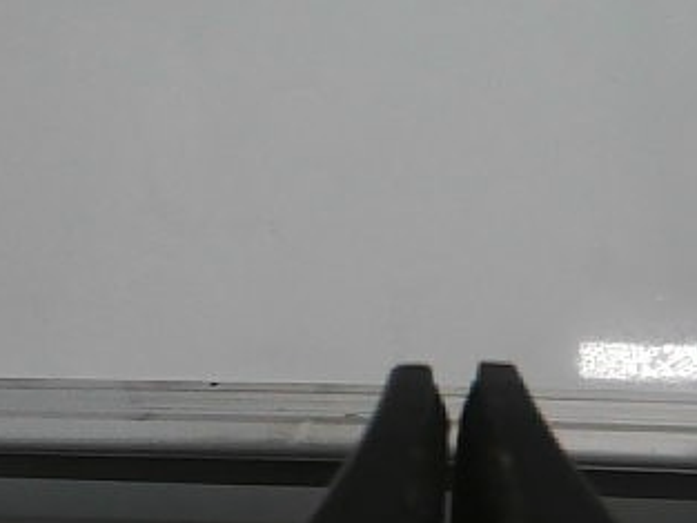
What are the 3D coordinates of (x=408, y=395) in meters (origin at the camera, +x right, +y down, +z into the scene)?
(0.006, 0.013, 0.106)

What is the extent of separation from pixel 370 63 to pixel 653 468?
0.485 feet

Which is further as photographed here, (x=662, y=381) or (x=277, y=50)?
(x=277, y=50)

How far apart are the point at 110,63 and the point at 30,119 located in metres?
0.03

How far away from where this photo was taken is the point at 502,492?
3.50 inches

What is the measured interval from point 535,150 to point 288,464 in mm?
117

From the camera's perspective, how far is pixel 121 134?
0.35 metres

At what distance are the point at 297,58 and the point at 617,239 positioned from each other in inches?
4.55

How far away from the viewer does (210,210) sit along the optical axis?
1.123 feet

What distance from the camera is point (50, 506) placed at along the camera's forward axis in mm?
330

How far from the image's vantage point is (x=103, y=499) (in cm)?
32.9

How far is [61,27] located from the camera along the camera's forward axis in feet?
1.18

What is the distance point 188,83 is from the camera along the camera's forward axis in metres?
0.35

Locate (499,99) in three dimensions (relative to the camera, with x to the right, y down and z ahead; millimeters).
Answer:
(47, -50, 337)

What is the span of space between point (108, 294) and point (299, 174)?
2.63 inches

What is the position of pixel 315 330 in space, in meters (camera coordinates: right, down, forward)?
(-0.010, 0.020, 0.332)

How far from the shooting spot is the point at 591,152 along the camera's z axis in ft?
1.08

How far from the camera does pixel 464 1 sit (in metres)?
0.34

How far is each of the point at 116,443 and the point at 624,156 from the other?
0.17 metres

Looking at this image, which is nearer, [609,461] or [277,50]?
[609,461]
